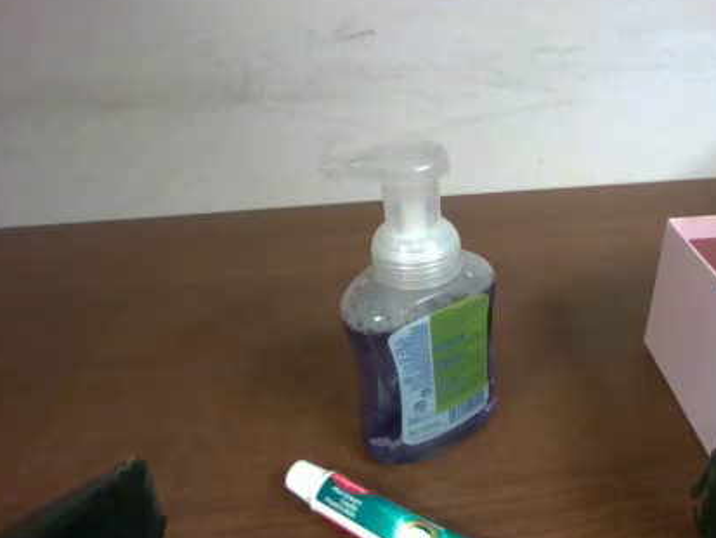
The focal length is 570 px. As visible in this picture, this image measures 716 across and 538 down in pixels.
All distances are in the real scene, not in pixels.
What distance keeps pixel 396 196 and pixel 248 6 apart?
377 millimetres

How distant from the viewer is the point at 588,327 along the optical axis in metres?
0.384

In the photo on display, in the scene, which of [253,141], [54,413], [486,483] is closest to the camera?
[486,483]

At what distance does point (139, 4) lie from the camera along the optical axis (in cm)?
54.5

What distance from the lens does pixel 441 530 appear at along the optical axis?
245 millimetres

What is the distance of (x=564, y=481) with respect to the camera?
27.7cm

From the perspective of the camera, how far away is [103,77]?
579 millimetres

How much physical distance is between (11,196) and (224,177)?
0.745 ft

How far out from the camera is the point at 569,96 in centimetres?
55.1

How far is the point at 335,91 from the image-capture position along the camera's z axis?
569 mm

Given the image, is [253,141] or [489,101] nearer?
[489,101]

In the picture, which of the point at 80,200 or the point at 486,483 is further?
the point at 80,200

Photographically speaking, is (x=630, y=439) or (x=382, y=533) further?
(x=630, y=439)

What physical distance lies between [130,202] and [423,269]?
1.580 feet

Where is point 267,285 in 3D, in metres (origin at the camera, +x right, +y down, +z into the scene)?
(-0.074, 0.014, 0.489)

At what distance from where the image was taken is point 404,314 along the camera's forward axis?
25.3 cm

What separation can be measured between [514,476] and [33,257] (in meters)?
0.510

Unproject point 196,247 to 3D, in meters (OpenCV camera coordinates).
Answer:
(-0.152, -0.020, 0.568)

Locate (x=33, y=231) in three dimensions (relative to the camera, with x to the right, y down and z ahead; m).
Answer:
(-0.339, -0.039, 0.647)

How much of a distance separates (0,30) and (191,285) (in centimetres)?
30.1

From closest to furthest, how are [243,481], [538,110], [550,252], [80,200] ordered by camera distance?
1. [243,481]
2. [550,252]
3. [538,110]
4. [80,200]

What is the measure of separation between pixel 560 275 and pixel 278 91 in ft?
1.073

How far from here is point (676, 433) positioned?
291 millimetres
